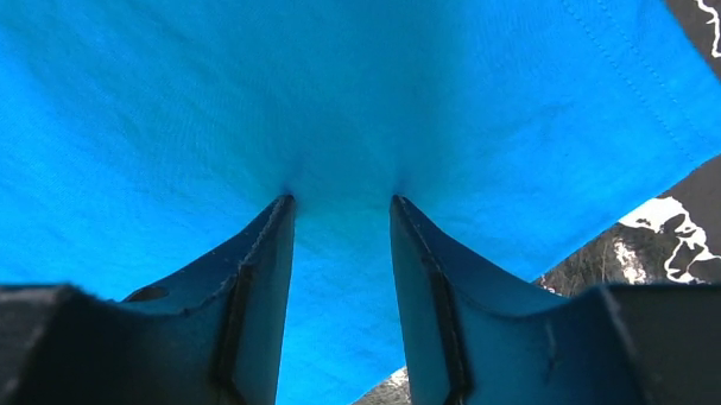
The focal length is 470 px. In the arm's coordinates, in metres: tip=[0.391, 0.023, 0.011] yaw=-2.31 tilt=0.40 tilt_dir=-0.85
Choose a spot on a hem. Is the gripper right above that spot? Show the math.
Hem: at (655, 71)
Where the gripper would land: (339, 202)
Offset right in the image ≈ 0.094 m
Offset up in the image ≈ 0.042 m
Image right, in the arm's axes = (cos(yaw), sin(yaw)) = (cos(-2.31), sin(-2.31)) = (-0.674, -0.739)
Image up, in the arm's axes = (-sin(yaw), cos(yaw)) = (0.739, -0.674)
Move = offset right · image right + offset up · image up = 0.094 · (-0.674, -0.739) + 0.042 · (0.739, -0.674) = (-0.032, -0.098) m
Goal = tip + move = (0.391, 0.023) + (-0.032, -0.098) = (0.359, -0.075) m
Length of the move = √((-0.032)² + (-0.098)²) = 0.103 m
Lined up (within 0.02 m)? 0.103 ≥ 0.02, so no
